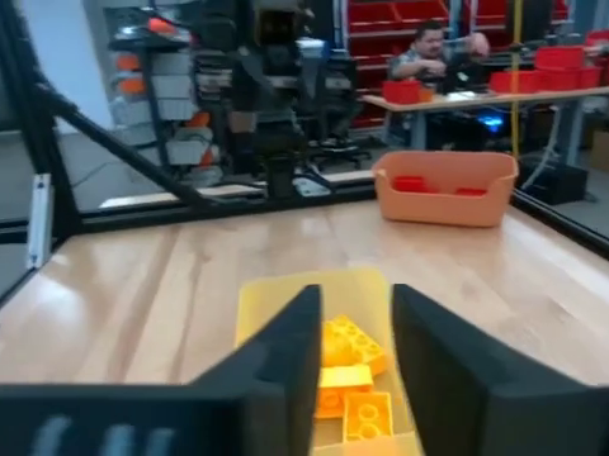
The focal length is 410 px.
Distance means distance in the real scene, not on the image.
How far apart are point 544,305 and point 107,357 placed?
16.77 inches

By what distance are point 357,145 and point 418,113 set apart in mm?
1728

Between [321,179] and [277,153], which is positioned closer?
[277,153]

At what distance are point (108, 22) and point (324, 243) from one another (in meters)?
4.26

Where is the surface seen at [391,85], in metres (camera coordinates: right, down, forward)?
(0.527, -0.864, 2.461)

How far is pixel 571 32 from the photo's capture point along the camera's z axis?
415.5 cm

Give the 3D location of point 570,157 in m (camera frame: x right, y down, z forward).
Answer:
(1.927, -0.510, 2.892)

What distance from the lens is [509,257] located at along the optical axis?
1.630 ft

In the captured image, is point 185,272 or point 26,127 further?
point 26,127

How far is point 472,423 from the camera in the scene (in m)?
0.06

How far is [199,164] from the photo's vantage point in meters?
3.02

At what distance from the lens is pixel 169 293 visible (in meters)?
0.48

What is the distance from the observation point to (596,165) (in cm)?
323.9

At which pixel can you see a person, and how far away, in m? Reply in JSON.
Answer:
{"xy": [426, 57], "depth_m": 2.515}

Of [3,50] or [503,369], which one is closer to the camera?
[503,369]

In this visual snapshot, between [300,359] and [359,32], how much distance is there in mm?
4442

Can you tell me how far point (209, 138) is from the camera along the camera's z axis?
302.6cm

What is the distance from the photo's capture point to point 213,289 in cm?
48.1
